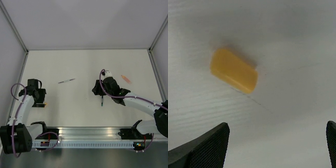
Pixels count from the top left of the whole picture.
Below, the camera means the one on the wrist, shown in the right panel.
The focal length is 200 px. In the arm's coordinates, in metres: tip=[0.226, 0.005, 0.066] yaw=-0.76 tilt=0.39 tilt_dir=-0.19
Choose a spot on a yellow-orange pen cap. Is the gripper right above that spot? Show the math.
Yellow-orange pen cap: pixel (234, 70)
Going straight down, the gripper lands at: (255, 82)
Error right in the image ≈ -0.021 m
Error up in the image ≈ 0.027 m
Image right, in the arm's axes = (cos(yaw), sin(yaw)) = (cos(-0.76), sin(-0.76)) = (0.725, -0.689)
Image up, in the arm's axes = (-sin(yaw), cos(yaw)) = (0.689, 0.725)
Move = error right * image right + error up * image up = -0.021 * (0.725, -0.689) + 0.027 * (0.689, 0.725) = (0.003, 0.034) m
Target = tip + move = (0.226, 0.005) + (0.003, 0.034) = (0.229, 0.039) m
Distance to move = sqrt(0.003^2 + 0.034^2) = 0.034 m
Lined up (within 0.02 m)? 0.034 >= 0.02, so no
